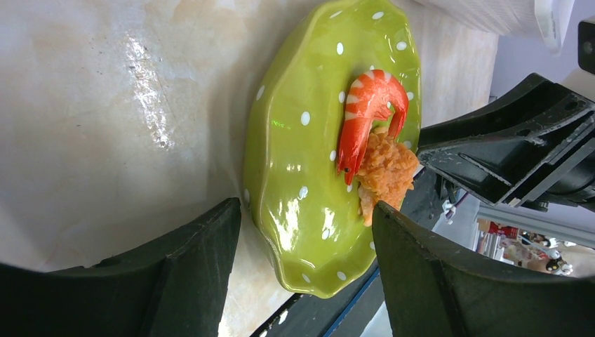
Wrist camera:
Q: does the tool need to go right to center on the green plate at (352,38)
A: yes
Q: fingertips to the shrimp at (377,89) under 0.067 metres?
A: no
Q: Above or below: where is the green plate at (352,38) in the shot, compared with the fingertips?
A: above
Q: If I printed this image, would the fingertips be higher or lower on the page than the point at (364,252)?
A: higher
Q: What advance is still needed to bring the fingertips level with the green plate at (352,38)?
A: 0.101 metres
